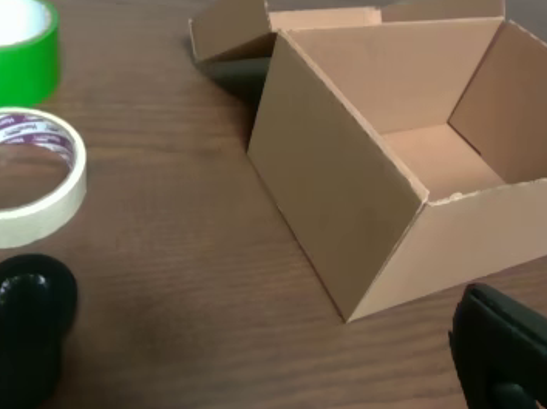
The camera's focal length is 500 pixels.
Which way should I slide the crop box to centre the tape roll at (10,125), right or left?
=> left
Is it false that the box at (450,150) sits right of the photo's centre?
=> no
Someone who gets it right says the tape roll is on which side of the gripper in the camera view, right or left?
=> left
